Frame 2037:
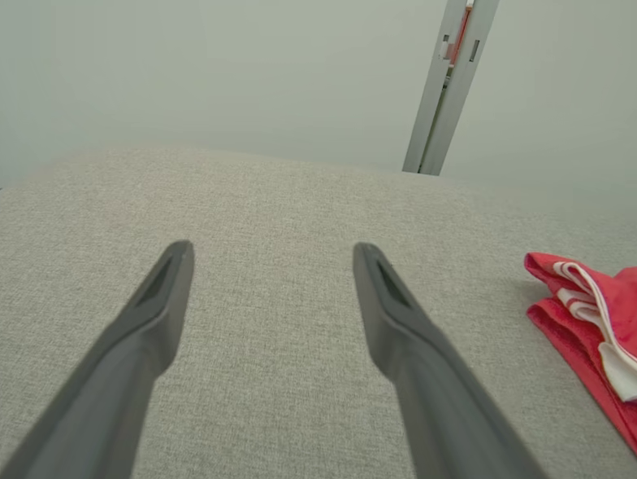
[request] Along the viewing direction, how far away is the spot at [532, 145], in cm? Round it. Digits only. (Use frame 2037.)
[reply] 80
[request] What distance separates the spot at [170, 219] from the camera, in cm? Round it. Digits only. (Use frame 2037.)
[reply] 34
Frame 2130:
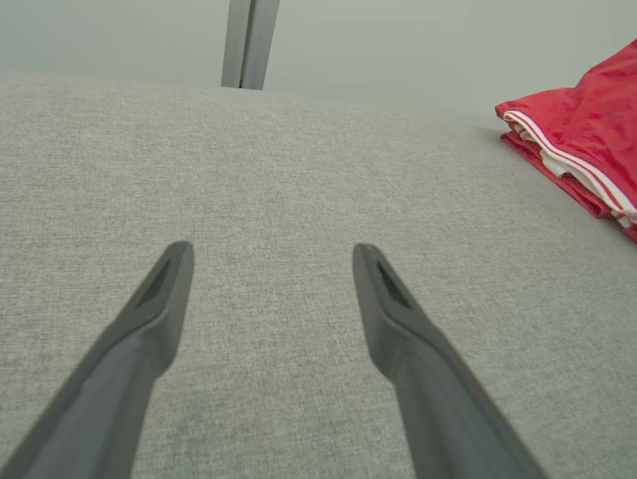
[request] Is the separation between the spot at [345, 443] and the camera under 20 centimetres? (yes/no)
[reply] Yes.
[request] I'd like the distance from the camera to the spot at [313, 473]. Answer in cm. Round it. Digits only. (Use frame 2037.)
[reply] 19
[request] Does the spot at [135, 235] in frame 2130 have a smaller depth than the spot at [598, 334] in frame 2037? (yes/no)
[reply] Yes.
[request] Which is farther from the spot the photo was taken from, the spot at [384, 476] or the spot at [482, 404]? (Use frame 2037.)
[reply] spot at [384, 476]
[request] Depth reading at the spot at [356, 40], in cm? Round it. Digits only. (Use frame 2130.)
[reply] 70
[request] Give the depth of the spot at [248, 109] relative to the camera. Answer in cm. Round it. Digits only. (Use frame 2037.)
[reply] 77
